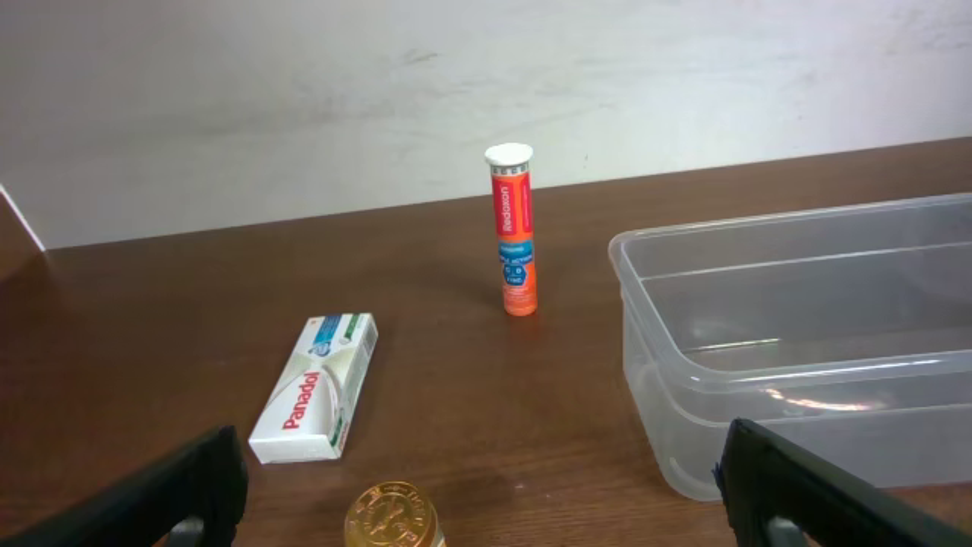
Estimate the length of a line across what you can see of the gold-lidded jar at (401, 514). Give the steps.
Physical size ≈ 3.9 cm
Edges: (347, 514), (436, 514)
Apparent size = 436 - 347 = 89 px
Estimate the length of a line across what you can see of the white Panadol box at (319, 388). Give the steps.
Physical size ≈ 5.4 cm
Edges: (281, 377), (356, 400)
Apparent size = sqrt((356 - 281)^2 + (400 - 377)^2) = 78 px
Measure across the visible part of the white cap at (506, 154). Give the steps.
Physical size ≈ 3.2 cm
Edges: (485, 154), (530, 154)
Apparent size = 530 - 485 = 45 px
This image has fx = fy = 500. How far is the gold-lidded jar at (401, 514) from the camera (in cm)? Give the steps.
Depth = focal length * physical size / apparent size = 500 * 3.9 / 89 = 21.9 cm
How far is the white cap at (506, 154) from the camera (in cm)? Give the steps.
Depth = focal length * physical size / apparent size = 500 * 3.2 / 45 = 35.6 cm
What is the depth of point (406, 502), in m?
0.216
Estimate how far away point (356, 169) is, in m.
0.599
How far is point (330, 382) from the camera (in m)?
0.326
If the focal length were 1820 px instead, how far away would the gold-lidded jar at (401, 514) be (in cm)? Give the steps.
Depth = focal length * physical size / apparent size = 1820 * 3.9 / 89 = 79.8 cm
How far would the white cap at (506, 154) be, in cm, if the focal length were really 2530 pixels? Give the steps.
Depth = focal length * physical size / apparent size = 2530 * 3.2 / 45 = 179.9 cm
